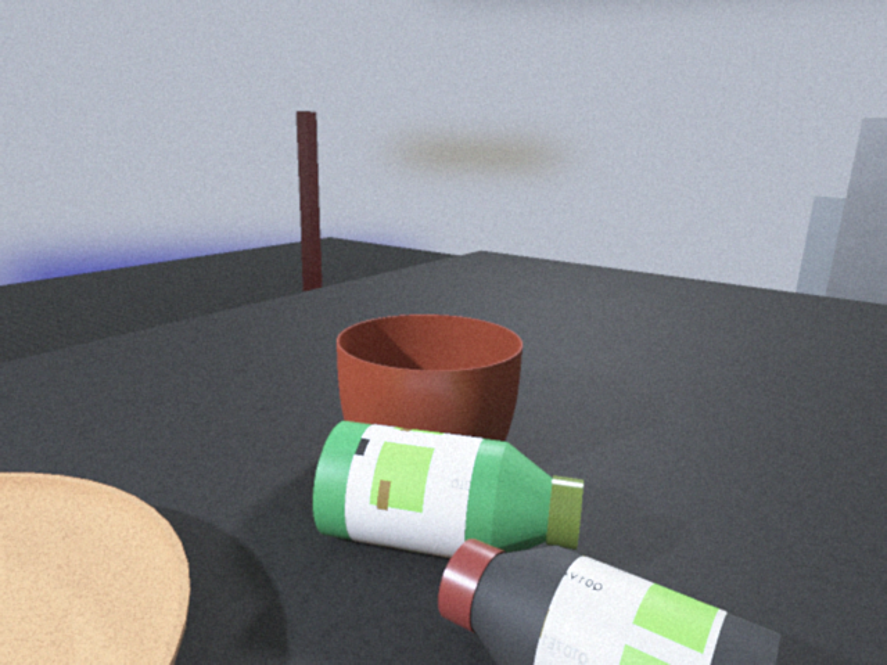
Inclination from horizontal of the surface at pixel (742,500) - 0 deg
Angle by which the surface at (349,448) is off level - 28 deg
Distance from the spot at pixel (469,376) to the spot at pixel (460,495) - 7.3 cm
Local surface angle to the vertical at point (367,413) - 4 deg
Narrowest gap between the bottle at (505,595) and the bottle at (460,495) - 1.0 cm
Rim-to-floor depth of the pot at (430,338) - 6.3 cm
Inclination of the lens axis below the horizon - 17 deg
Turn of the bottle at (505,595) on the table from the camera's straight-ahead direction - 57 deg
